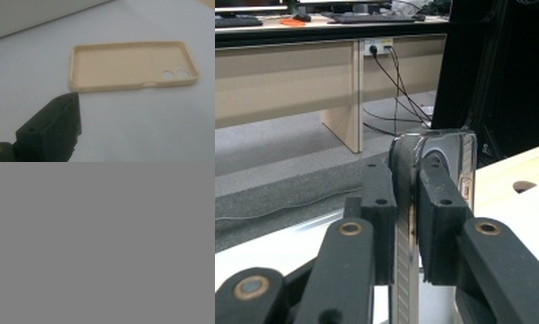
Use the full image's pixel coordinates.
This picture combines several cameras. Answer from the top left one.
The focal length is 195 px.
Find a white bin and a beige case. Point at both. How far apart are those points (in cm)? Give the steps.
White bin: pixel (31, 2), depth ~ 28.2 cm
Beige case: pixel (129, 64), depth ~ 27.1 cm
Difference in the image plane ~ 17.1 cm
Depth difference = 28.2 - 27.1 = 1.1 cm
Straight-line distance = sqrt(difference in the image plane**2 + depth difference**2) = sqrt(17.1**2 + 1.1**2) = 17.1 cm
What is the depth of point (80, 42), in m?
0.295
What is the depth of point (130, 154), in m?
0.195
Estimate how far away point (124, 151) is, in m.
0.196
